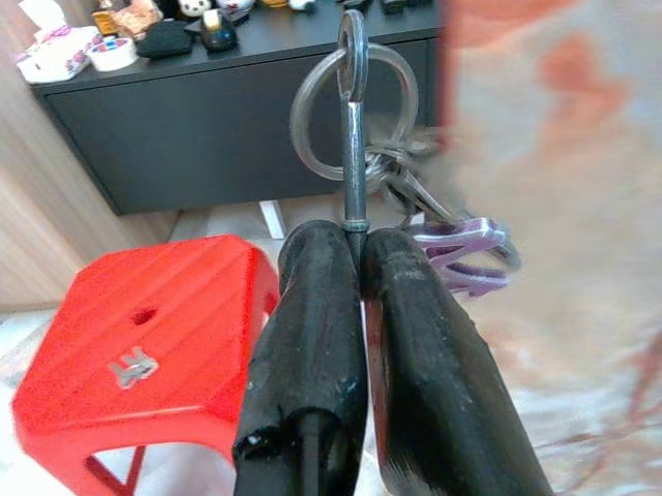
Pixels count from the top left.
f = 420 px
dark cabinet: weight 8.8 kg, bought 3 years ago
> Does pixel (x=112, y=175) fall at a range of less than 2 metres from the camera? (Y/N)
Y
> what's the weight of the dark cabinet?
8.8 kg
> For my depth test, please say which of pixel (x=58, y=464) and the purple clip seen at (x=464, y=250) is the farther object.
Pixel (x=58, y=464)
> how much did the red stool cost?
can't tell from the photo
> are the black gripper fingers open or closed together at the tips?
they're closed together at the tips, pinching a metal piece.
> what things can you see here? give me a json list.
["red plastic stool", "black gripper fingers", "metal ring", "metal piece with a loop", "purple clip-like object", "dark cabinet", "tissue pack", "roll of tape", "small items on the cabinet", "pale floor"]
> distance camera pixel (x=136, y=34)
0.942 metres
> For the log: distance between the purple clip seen at (x=464, y=250) and pixel (x=112, y=175)?
1.015 metres
